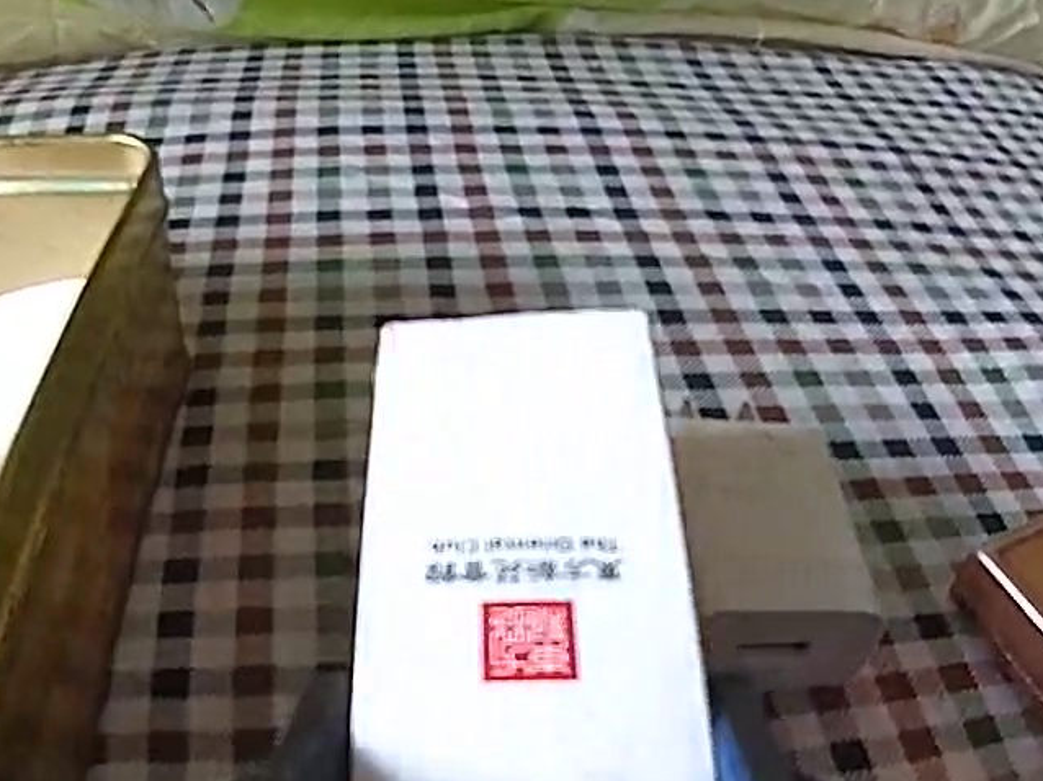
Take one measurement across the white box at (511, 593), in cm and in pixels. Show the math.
Actual size ≈ 4.0 cm
Edges: (356, 604), (689, 581)
Apparent size = √((689 - 356)² + (604 - 581)²) = 334 px
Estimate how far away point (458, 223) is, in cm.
26.5
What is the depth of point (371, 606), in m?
0.116
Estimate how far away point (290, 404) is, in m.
0.209
